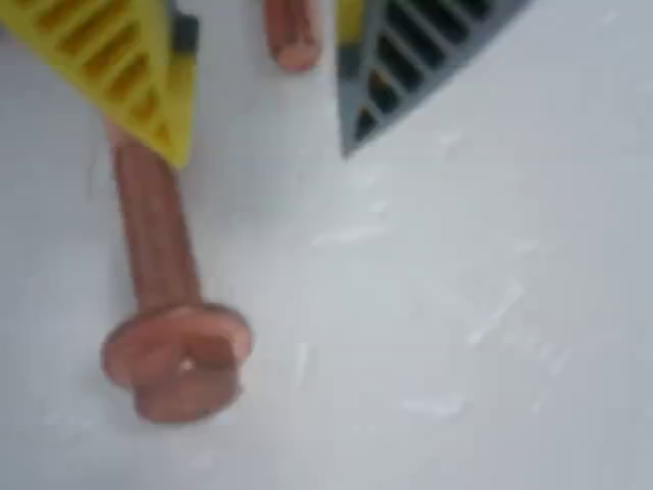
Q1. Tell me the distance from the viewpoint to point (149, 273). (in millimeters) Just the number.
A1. 124

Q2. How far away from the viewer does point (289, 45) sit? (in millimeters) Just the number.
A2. 128

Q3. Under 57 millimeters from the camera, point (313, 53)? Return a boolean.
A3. False

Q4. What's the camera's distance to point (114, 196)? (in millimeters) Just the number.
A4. 142

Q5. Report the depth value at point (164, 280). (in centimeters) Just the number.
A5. 12.4

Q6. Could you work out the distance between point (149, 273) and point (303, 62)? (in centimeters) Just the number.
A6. 7.4

